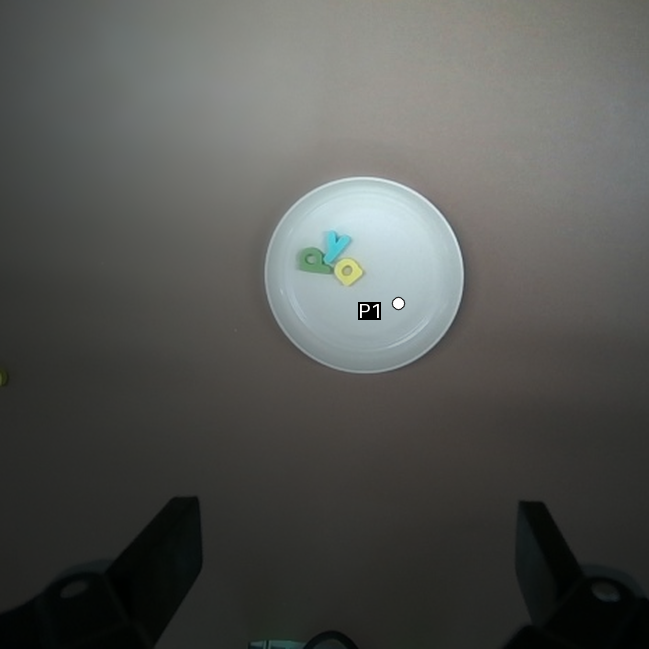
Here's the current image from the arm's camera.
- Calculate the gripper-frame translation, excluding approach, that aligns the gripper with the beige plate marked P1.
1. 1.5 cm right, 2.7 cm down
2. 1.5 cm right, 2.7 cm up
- 2
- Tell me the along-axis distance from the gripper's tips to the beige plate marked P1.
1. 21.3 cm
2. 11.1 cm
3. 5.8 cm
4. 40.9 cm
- 4
